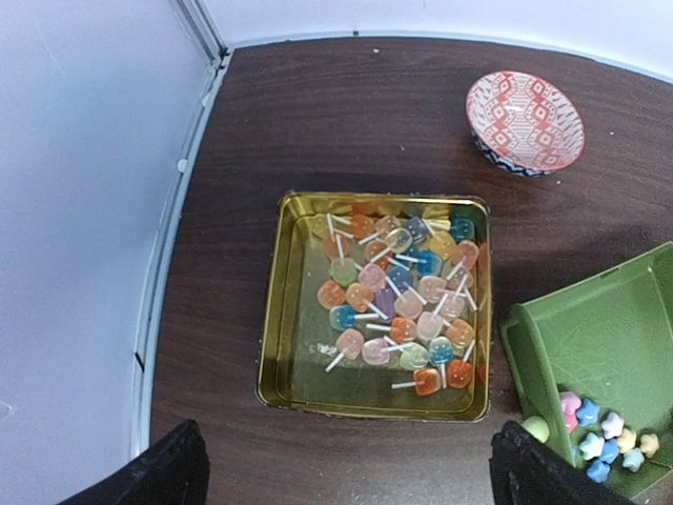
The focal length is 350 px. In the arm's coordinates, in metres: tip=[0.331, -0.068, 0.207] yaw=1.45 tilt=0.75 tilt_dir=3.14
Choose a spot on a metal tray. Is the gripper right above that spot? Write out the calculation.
Metal tray: pixel (292, 381)
Spot straight below the gripper: (373, 402)
Offset right in the image ≈ -0.068 m
Offset up in the image ≈ 0.016 m
Image right, in the arm's axes = (cos(yaw), sin(yaw)) = (cos(1.45), sin(1.45)) = (0.121, 0.993)
Image up, in the arm's axes = (-sin(yaw), cos(yaw)) = (-0.993, 0.121)
Move = offset right × image right + offset up × image up = -0.068 × (0.121, 0.993) + 0.016 × (-0.993, 0.121) = (-0.024, -0.066) m
Target = tip + move = (0.331, -0.068) + (-0.024, -0.066) = (0.307, -0.134) m
Distance to move = √((-0.024)² + (-0.066)²) = 0.070 m
Lined up (within 0.02 m)? 0.070 ≥ 0.02, so no
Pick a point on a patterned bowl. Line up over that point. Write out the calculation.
Patterned bowl: pixel (527, 125)
Spot straight below the gripper: (373, 402)
Offset right in the image ≈ 0.169 m
Offset up in the image ≈ 0.261 m
Image right, in the arm's axes = (cos(yaw), sin(yaw)) = (cos(1.45), sin(1.45)) = (0.121, 0.993)
Image up, in the arm's axes = (-sin(yaw), cos(yaw)) = (-0.993, 0.121)
Move = offset right × image right + offset up × image up = 0.169 × (0.121, 0.993) + 0.261 × (-0.993, 0.121) = (-0.239, 0.199) m
Target = tip + move = (0.331, -0.068) + (-0.239, 0.199) = (0.092, 0.131) m
Distance to move = √((-0.239)² + 0.199²) = 0.311 m
Lined up already (within 0.02 m)? 0.311 ≥ 0.02, so no
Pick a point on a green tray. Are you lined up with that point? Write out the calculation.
Green tray: pixel (594, 339)
Spot straight below the gripper: (373, 402)
Offset right in the image ≈ 0.206 m
Offset up in the image ≈ 0.041 m
Image right, in the arm's axes = (cos(yaw), sin(yaw)) = (cos(1.45), sin(1.45)) = (0.121, 0.993)
Image up, in the arm's axes = (-sin(yaw), cos(yaw)) = (-0.993, 0.121)
Move = offset right × image right + offset up × image up = 0.206 × (0.121, 0.993) + 0.041 × (-0.993, 0.121) = (-0.016, 0.210) m
Target = tip + move = (0.331, -0.068) + (-0.016, 0.210) = (0.315, 0.142) m
Distance to move = √((-0.016)² + 0.210²) = 0.211 m
Lined up (within 0.02 m)? 0.211 ≥ 0.02, so no
